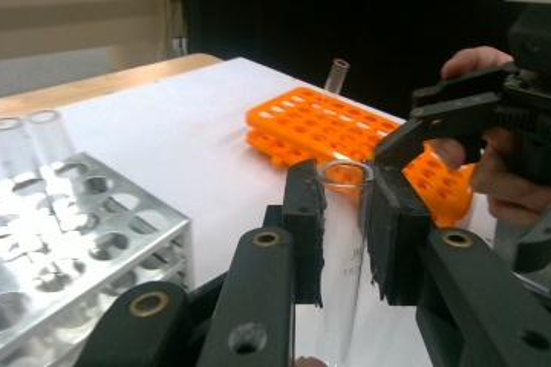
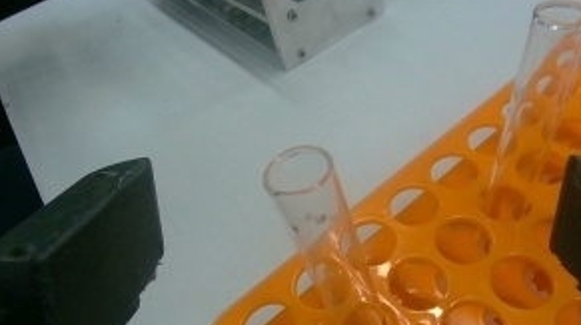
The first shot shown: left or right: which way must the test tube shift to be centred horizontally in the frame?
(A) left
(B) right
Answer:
B
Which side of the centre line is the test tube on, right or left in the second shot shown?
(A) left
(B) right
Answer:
B
